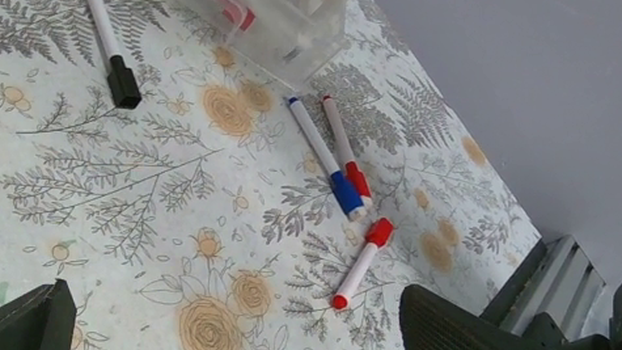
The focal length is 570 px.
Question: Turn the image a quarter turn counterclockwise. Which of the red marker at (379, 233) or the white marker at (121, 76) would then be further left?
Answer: the white marker

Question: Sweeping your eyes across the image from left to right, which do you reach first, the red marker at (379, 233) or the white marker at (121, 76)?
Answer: the white marker

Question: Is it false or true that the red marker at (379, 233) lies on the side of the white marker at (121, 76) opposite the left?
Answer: true

